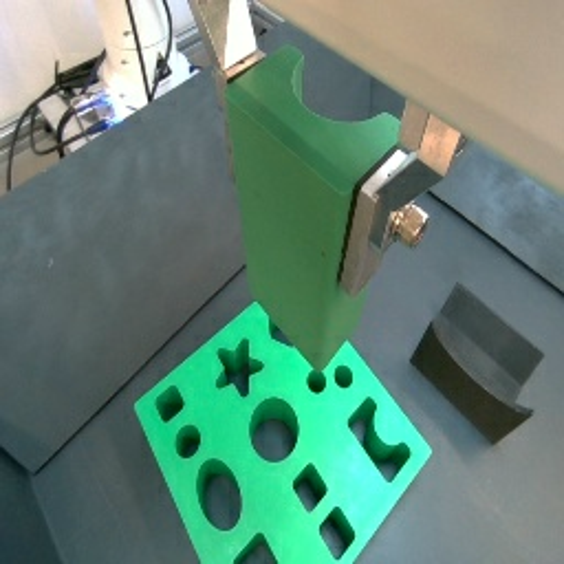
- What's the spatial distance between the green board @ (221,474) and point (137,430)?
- 11.2 centimeters
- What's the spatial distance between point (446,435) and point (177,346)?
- 35.2 centimeters
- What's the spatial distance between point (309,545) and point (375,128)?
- 30.1 centimeters
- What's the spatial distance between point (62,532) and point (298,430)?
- 26.4 centimeters
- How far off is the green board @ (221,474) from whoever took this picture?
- 38.6 centimeters
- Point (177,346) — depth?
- 46.6 centimeters
